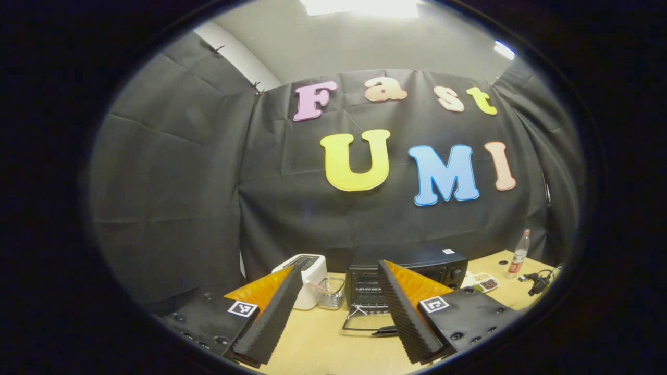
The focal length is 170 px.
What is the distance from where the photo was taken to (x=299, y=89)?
98.6 centimetres

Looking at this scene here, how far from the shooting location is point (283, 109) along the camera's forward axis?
0.955 m

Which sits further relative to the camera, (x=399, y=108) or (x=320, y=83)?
(x=320, y=83)

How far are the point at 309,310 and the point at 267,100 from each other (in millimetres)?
1427

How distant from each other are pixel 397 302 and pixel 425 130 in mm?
909

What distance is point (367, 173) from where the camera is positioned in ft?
2.489

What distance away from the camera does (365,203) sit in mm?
748

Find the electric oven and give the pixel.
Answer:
(406, 268)

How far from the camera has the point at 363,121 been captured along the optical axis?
83.0 centimetres

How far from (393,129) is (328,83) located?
0.629 m

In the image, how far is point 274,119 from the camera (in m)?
0.950

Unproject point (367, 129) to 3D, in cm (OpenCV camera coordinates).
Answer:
(17.6, -36.7, 81.5)

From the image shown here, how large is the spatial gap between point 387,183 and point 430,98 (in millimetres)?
696

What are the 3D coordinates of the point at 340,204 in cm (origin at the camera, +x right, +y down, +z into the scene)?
(2.7, 7.6, 77.1)

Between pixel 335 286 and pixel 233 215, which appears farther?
pixel 233 215

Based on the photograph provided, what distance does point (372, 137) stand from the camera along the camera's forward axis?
79.0 cm

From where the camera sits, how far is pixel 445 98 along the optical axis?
2.358ft

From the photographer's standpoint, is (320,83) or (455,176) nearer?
(455,176)
